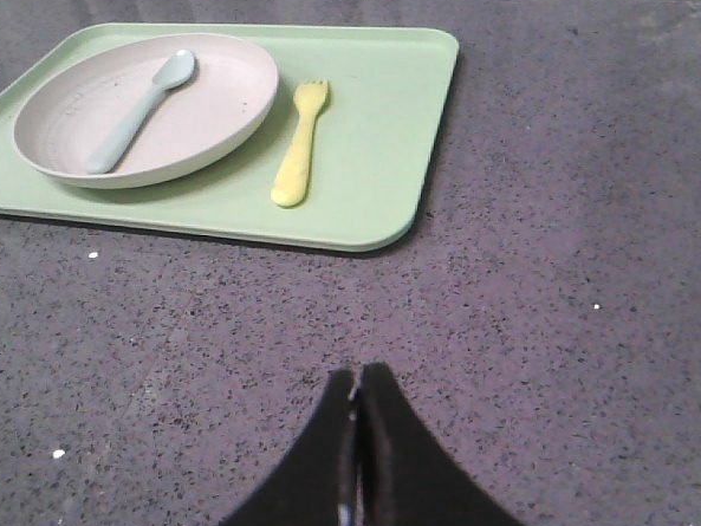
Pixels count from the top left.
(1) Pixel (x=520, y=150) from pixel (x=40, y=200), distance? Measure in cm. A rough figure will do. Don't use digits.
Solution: thirty-three centimetres
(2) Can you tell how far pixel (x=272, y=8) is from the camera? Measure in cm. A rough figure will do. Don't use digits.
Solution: fifty-nine centimetres
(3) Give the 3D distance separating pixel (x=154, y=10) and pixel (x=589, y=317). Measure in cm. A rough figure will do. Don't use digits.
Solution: fifty-four centimetres
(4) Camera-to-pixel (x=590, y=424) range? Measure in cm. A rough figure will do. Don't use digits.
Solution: twenty-six centimetres
